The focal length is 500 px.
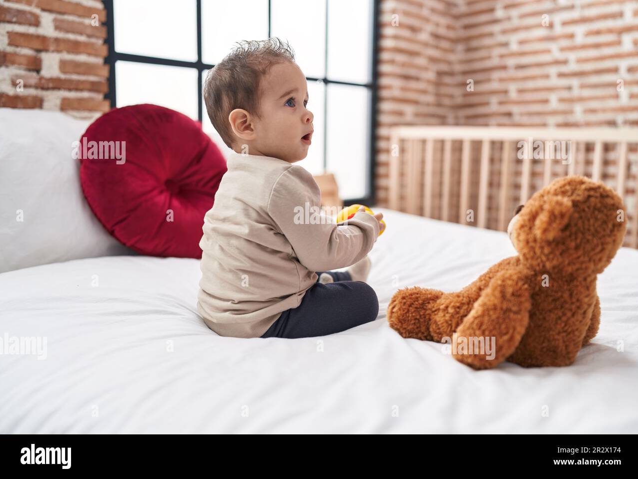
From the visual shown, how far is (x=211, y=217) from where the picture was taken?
0.99 metres

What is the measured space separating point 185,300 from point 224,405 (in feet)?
1.61

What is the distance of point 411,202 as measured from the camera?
2.92m

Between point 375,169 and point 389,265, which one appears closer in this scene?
point 389,265

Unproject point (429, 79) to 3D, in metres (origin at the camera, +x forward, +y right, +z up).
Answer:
(3.13, 0.69, 0.99)

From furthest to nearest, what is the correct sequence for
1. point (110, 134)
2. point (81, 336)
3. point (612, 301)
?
point (110, 134), point (612, 301), point (81, 336)

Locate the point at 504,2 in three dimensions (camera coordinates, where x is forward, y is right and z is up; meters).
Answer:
(2.99, 1.10, 1.41)

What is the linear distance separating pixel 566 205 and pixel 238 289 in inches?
22.0

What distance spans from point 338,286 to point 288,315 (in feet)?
0.39

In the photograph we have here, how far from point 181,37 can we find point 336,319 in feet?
5.59

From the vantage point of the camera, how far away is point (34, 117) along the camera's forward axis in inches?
55.1

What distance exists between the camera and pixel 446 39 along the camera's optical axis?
10.4 ft

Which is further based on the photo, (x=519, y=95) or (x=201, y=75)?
(x=519, y=95)

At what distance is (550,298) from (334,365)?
0.34 m

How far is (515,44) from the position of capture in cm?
297

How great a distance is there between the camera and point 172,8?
6.97ft

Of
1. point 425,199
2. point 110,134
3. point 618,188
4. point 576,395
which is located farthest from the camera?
point 425,199

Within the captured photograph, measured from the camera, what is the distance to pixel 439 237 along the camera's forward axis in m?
1.80

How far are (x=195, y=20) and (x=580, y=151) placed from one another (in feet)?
6.19

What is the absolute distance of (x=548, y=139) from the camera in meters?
2.40

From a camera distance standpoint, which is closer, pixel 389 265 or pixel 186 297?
pixel 186 297

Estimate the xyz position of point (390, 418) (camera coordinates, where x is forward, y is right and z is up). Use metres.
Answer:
(0.63, 0.09, -0.22)

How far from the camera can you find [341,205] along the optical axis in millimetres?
2588
